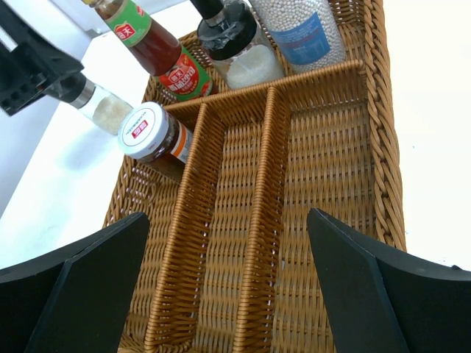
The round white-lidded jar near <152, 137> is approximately 7.7 cm in width.
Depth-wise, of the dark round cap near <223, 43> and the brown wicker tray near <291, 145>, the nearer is the dark round cap.
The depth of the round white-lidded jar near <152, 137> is 27.8 cm.
